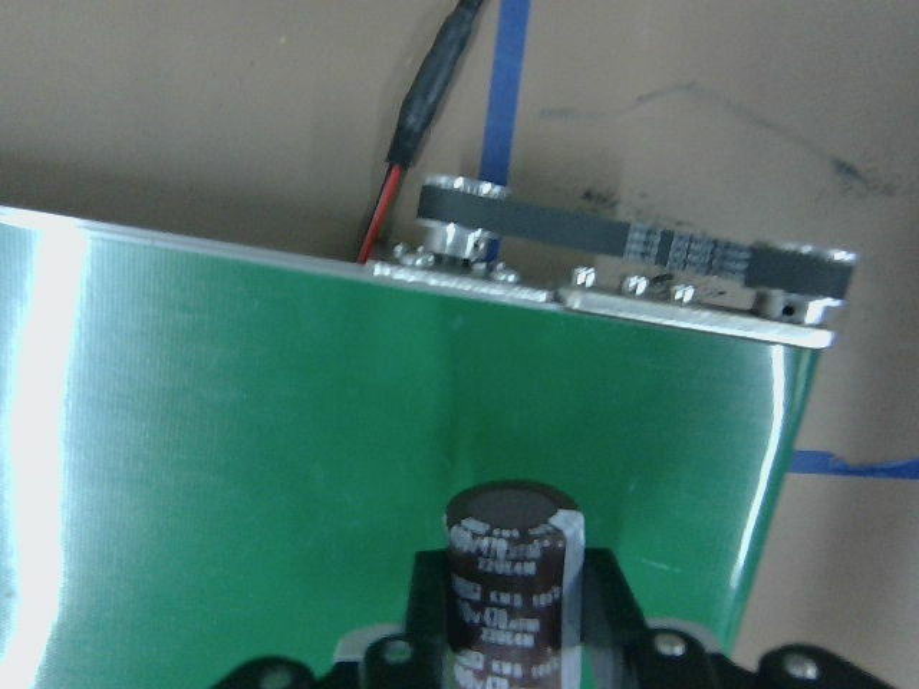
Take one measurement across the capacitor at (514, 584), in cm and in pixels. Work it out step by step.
Actual size ≈ 2.7 cm
Endpoints: (450, 584), (579, 584)
Size in pixels = 579 - 450 = 129 px
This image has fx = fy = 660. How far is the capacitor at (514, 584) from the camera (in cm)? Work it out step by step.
Depth = focal length * actual size / size in pixels = 660 * 2.7 / 129 = 13.8 cm
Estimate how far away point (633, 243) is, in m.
0.182
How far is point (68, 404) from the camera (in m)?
0.162
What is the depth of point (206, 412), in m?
0.167
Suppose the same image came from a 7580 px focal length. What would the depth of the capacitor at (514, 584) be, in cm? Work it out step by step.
Depth = focal length * actual size / size in pixels = 7580 * 2.7 / 129 = 158.7 cm
